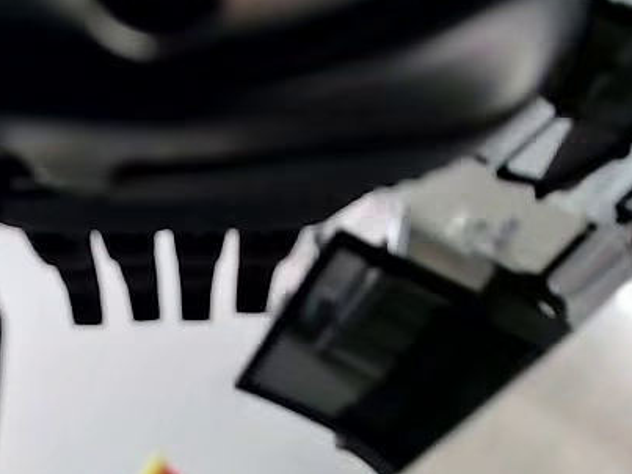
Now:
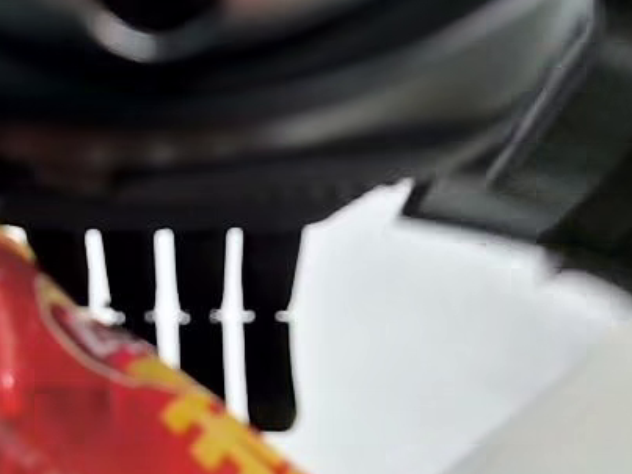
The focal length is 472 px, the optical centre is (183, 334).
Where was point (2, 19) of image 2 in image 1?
on the gripper
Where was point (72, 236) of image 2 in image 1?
on the gripper
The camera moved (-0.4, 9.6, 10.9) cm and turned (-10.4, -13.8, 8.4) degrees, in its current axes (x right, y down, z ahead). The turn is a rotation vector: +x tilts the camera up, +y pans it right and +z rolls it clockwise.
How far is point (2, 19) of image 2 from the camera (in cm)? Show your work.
In image 1: it moves with the camera, so can't triangulate
Depth ≈ 4.6 cm
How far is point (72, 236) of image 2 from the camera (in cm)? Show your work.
In image 1: it moves with the camera, so can't triangulate
Depth ≈ 9.8 cm
